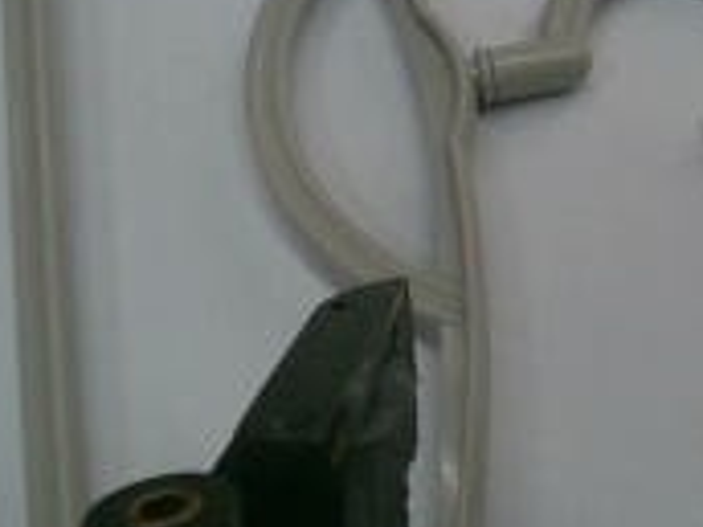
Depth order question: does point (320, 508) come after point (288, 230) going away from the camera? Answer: no
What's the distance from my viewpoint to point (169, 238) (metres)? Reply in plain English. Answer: It's 0.220 metres away.
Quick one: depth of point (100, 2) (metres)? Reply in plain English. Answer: That's 0.253 metres.
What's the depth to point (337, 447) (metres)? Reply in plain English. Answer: Looks like 0.074 metres.
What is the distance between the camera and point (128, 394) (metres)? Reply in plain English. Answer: That's 0.205 metres.
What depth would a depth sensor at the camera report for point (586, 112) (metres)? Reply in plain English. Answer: Approximately 0.215 metres.
